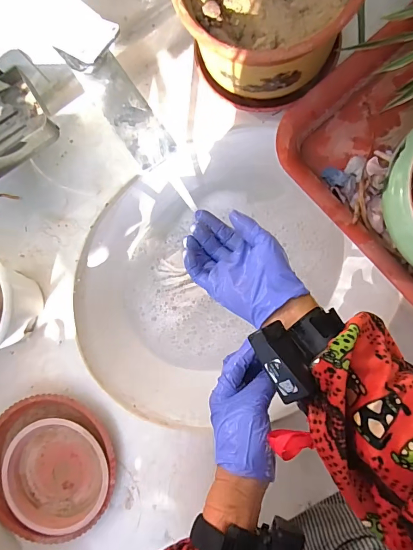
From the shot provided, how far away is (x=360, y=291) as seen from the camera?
1.714 feet

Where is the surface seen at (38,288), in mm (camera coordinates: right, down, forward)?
(-222, 18, 489)

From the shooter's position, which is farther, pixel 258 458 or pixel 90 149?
pixel 90 149

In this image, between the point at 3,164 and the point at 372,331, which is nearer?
the point at 372,331

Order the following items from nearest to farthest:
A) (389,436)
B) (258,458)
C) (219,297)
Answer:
(389,436), (258,458), (219,297)

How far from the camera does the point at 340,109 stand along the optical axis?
0.46 metres

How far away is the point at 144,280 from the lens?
60.2cm

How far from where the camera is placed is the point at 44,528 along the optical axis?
44.9 centimetres

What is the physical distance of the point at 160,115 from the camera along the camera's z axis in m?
0.49

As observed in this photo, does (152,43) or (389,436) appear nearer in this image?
(389,436)

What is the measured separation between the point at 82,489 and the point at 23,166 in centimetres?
43.4

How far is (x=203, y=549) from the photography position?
0.32 meters

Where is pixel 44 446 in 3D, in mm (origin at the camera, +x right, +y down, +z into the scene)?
(-207, 220, 473)

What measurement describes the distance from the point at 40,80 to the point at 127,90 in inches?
6.48

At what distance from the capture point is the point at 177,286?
593 mm

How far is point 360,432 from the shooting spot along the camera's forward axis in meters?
0.30

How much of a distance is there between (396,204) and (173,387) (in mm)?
372

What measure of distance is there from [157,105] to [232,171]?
0.500 ft

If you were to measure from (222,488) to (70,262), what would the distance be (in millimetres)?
328

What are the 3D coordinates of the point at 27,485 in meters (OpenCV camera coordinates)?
(-0.228, 0.267, 0.470)

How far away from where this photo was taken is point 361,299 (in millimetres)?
515

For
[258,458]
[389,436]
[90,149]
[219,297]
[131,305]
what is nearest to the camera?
[389,436]

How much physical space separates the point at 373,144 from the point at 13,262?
49.4 centimetres
